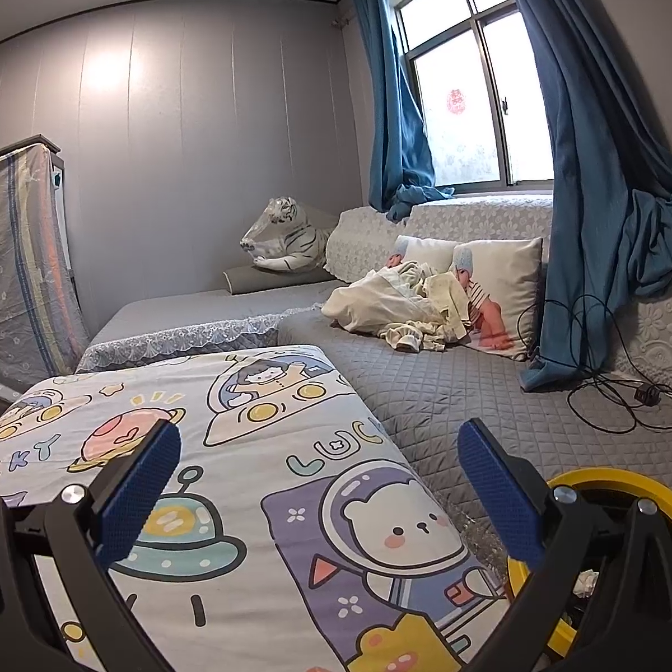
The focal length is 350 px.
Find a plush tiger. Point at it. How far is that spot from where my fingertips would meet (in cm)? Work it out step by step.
Where the fingertips would meet: at (323, 418), depth ~ 12.9 cm
Plush tiger: at (281, 241), depth ~ 229.5 cm
Ahead = object depth - fingertip depth = 229.5 - 12.9 = 216.6 cm
Right of the fingertips ~ -26.4 cm
Down from the fingertips ~ -59.8 cm
Straight-line distance = sqrt(ahead**2 + right**2 + down**2) = sqrt(216.6**2 + (-26.4)**2 + (-59.8)**2) = 226.2 cm
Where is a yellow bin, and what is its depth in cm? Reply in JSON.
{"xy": [589, 478], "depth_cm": 28.8}
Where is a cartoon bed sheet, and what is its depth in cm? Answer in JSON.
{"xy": [294, 544], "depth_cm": 25.7}
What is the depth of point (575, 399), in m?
0.626
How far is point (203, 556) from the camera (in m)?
0.243
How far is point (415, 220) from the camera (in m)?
1.648
